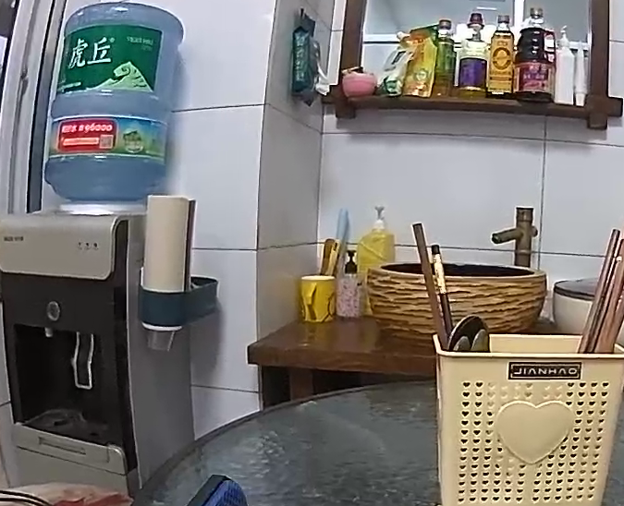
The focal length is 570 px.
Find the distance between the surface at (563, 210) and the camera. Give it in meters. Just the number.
1.365
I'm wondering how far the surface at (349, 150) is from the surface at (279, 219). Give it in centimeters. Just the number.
35.6
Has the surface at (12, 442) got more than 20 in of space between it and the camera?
Yes.
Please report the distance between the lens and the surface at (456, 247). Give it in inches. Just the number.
57.1
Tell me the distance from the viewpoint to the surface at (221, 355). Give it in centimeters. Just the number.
121.9
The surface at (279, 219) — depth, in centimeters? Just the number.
129.1
